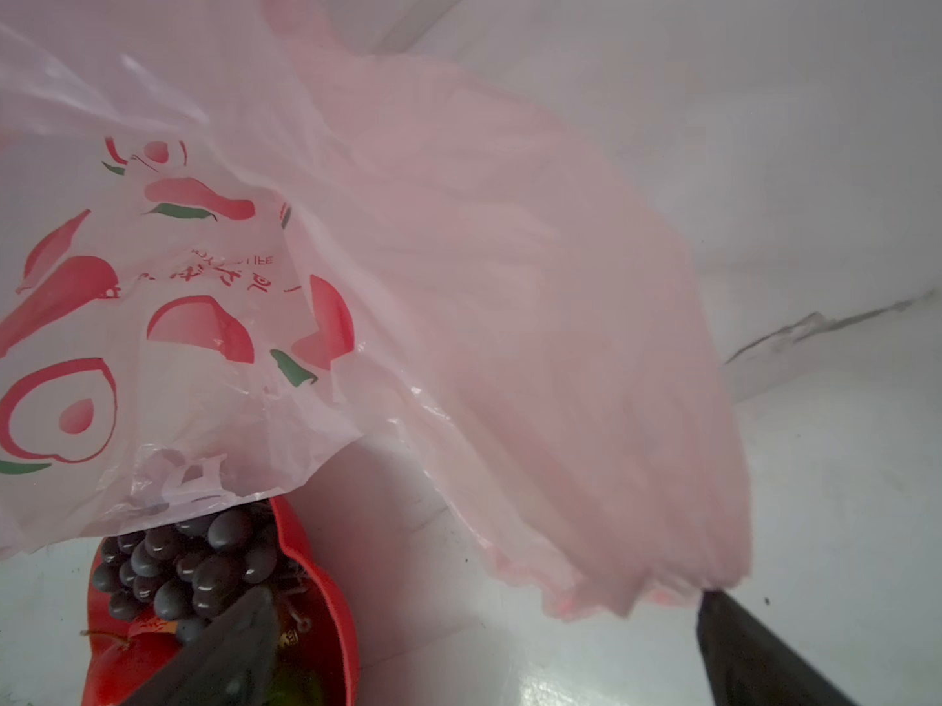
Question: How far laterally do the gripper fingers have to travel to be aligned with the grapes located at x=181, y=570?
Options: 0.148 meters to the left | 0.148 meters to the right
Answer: 0.148 meters to the left

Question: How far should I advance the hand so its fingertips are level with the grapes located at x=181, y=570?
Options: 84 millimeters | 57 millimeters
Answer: 84 millimeters

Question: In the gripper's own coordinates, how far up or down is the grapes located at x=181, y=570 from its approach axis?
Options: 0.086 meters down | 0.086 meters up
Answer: 0.086 meters down

